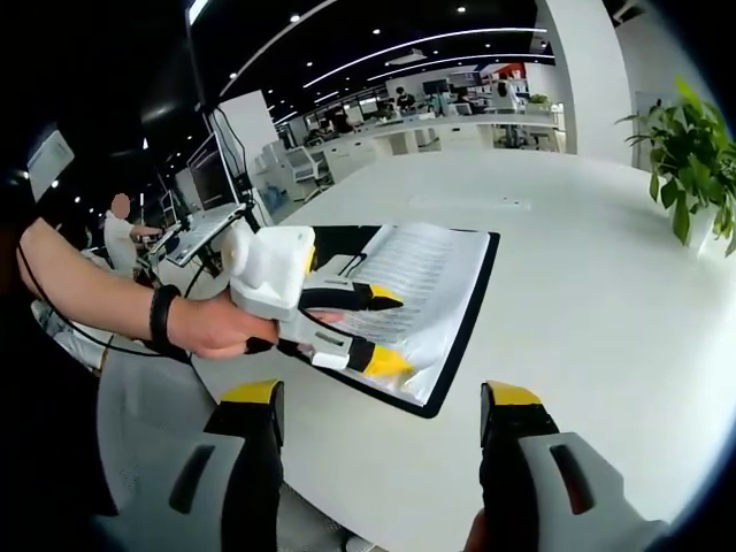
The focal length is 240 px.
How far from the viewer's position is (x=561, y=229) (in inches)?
13.30

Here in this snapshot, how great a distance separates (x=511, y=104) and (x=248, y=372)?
4829mm

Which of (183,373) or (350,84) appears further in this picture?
(350,84)

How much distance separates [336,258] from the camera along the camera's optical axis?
18.10 inches

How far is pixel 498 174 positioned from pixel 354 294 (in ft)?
1.97

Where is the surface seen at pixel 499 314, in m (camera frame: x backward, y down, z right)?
(-0.258, 0.039, 0.143)

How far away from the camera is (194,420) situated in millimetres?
239

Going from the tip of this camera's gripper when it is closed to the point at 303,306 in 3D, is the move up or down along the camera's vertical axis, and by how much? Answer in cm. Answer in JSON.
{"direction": "up", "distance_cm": 3.5}

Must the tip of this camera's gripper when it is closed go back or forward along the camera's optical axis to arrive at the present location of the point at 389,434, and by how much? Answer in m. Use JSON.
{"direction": "forward", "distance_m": 0.067}

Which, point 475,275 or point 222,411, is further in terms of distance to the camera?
point 475,275

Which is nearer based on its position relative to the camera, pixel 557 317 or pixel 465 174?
pixel 557 317

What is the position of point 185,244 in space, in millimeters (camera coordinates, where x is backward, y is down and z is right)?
(-561, -112, -579)

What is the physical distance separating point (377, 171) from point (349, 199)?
0.933 ft

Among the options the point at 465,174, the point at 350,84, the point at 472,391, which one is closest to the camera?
the point at 472,391

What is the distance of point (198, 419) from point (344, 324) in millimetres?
274

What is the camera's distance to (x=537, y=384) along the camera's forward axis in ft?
0.59

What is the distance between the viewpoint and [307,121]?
441.9cm

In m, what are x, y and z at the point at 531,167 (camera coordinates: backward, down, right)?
(-0.601, -0.366, 0.495)

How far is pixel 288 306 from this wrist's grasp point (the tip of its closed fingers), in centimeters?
10.2

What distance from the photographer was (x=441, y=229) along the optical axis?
0.42m

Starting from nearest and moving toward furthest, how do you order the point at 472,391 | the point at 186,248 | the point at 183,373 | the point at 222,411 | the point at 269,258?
the point at 222,411 → the point at 269,258 → the point at 472,391 → the point at 183,373 → the point at 186,248

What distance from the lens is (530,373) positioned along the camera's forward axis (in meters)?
0.19

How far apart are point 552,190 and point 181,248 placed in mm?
1036

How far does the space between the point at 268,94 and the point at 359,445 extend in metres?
5.97

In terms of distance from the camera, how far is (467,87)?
3366 millimetres

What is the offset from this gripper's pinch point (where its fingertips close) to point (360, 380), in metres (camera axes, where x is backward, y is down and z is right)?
(-0.117, 0.043, -0.022)

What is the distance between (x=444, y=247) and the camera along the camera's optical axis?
1.236 ft
